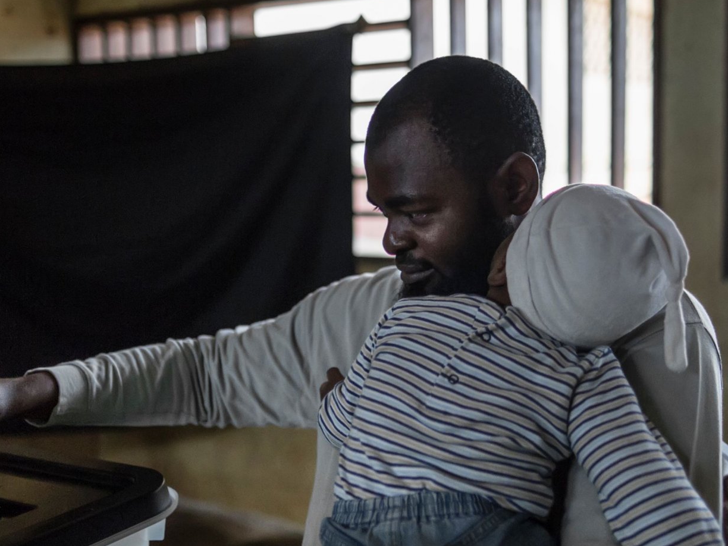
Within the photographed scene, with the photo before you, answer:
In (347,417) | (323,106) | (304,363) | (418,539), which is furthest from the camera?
(323,106)

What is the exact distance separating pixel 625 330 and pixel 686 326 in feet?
0.44

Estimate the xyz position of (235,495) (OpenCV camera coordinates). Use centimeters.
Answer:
(-59, 103, 430)

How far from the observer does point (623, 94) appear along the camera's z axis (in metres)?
3.20

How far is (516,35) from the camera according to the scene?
3457mm

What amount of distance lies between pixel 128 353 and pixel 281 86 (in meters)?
2.02

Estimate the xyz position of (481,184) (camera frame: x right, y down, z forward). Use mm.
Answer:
(158, -118, 1227)

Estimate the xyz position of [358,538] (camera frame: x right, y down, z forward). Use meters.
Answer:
(-0.01, 0.31, 1.07)

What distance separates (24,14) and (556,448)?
3.99 meters

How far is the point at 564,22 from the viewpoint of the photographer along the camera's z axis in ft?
10.9

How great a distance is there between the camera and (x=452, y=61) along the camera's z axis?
1.28 meters

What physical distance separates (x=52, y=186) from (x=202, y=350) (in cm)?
224

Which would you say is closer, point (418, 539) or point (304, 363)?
point (418, 539)

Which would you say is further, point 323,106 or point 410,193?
point 323,106

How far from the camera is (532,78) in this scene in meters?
3.37

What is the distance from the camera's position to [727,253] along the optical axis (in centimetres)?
298

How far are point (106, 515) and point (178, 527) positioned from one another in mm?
3163

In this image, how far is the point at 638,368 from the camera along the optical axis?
3.58 ft

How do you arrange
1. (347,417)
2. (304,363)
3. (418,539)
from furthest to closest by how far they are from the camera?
1. (304,363)
2. (347,417)
3. (418,539)

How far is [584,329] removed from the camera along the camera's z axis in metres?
1.02

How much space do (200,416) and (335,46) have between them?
199 centimetres

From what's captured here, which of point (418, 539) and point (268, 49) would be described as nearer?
point (418, 539)

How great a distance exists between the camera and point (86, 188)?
3611 millimetres
